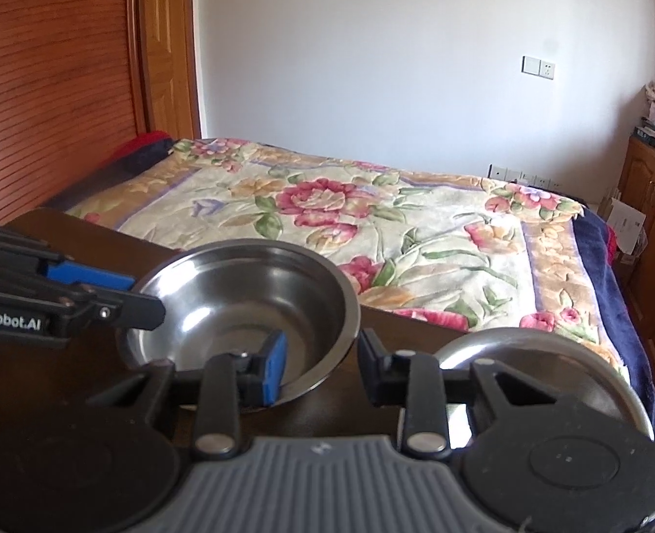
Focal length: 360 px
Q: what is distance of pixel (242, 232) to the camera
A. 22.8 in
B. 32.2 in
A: B. 32.2 in
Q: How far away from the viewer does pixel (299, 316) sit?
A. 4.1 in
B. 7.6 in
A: B. 7.6 in
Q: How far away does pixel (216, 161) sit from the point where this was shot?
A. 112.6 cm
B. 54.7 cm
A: A. 112.6 cm
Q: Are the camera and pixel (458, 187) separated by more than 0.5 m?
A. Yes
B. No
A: A. Yes
